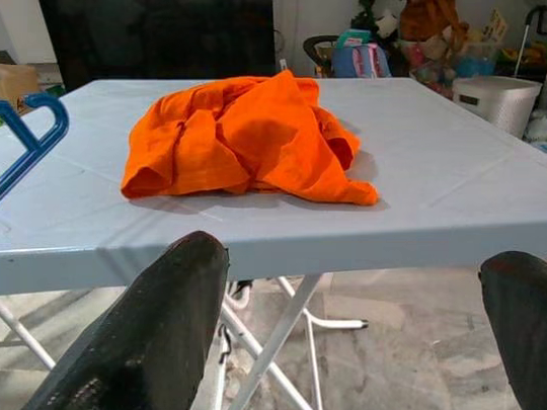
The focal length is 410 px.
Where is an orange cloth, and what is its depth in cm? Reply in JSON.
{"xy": [236, 136], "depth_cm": 39.1}
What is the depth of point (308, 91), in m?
0.560
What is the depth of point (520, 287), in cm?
8.5
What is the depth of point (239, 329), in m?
0.685
